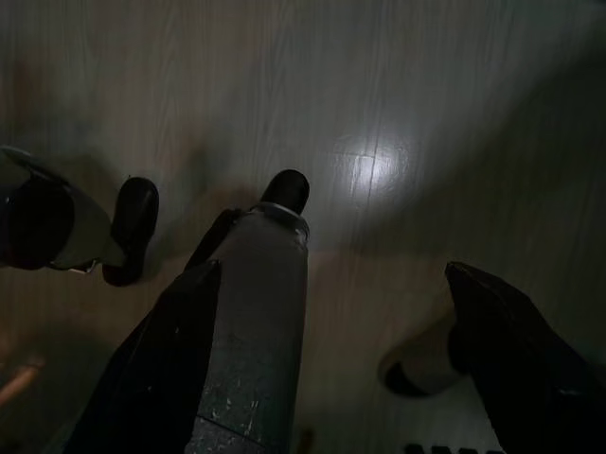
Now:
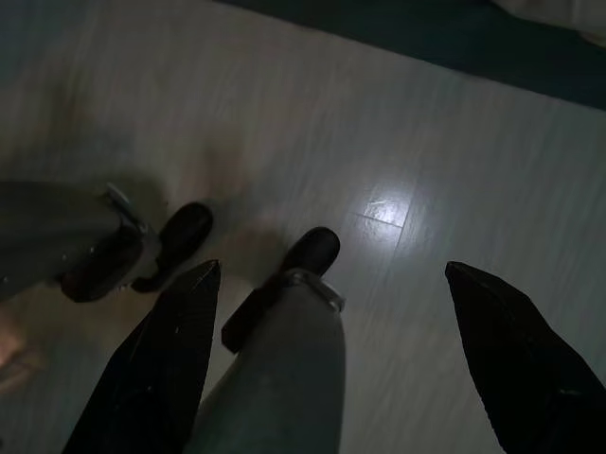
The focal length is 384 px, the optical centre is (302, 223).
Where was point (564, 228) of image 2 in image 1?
[538, 128]
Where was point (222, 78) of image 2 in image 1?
[160, 32]
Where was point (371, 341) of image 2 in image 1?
[362, 278]
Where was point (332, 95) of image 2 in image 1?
[278, 30]
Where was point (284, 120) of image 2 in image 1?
[233, 66]
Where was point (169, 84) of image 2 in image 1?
[105, 49]
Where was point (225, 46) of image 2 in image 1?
out of view
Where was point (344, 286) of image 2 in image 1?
[325, 227]
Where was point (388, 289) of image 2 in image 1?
[370, 223]
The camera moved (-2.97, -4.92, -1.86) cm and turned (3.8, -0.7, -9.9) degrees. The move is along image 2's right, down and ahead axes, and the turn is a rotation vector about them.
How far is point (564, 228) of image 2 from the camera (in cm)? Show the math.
In image 1: (538, 128)
Lens distortion: small
Corrected for the turn = (538, 128) rotated by (-3.8, 0.7, 9.9) degrees = (553, 196)
Shift in y = 196 − 228 = -32 px
Pixels from centre = 196 − 223 = -27 px
Depth = (focal length × move down − pixels from centre × move ahead) ÷ shift = (384 × (-4.92) − (-27) × (-1.86)) ÷ (-32) = (-1889.28 − 50.22) ÷ (-32) = -1939.5 ÷ (-32) = 60.6 cm
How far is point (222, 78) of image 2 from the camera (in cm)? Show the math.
In image 1: (160, 32)
Lens distortion: small
Corrected for the turn = (160, 32) rotated by (-3.8, 0.7, 9.9) degrees = (201, 43)
Shift in y = 43 − 78 = -35 px
Pixels from centre = 43 − 223 = -180 px
Depth = (focal length × move down − pixels from centre × move ahead) ÷ shift = (384 × (-4.92) − (-180) × (-1.86)) ÷ (-35) = (-1889.28 − 334.8) ÷ (-35) = -2224.08 ÷ (-35) = 63.5 cm
